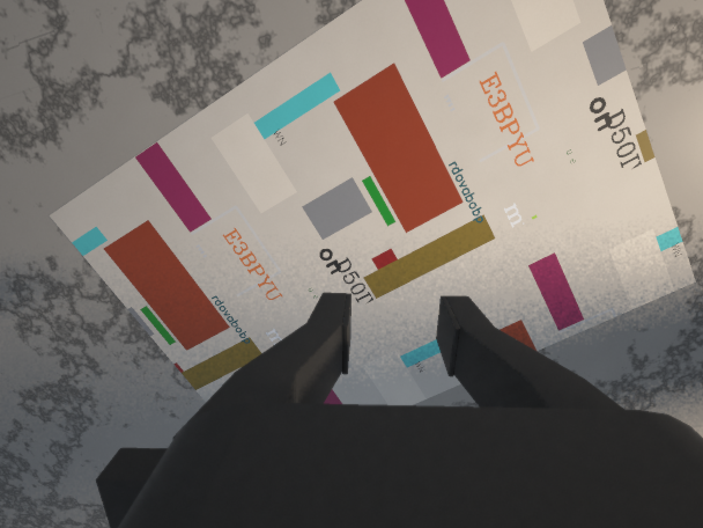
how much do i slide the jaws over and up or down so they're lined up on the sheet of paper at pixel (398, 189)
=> Right: 0.8 centimetres, then up: 2.4 centimetres.
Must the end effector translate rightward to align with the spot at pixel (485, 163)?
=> Yes.
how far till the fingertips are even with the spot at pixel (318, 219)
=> Roughly 9.3 centimetres.
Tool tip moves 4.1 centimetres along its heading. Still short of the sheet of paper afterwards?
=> Yes.
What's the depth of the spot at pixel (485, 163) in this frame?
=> Roughly 18.0 centimetres.
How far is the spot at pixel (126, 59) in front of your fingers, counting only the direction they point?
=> Roughly 9.9 centimetres.
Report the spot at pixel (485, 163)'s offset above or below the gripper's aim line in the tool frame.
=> Up: 3.8 centimetres.
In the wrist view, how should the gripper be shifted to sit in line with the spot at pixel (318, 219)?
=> Left: 3.5 centimetres, then up: 0.8 centimetres.
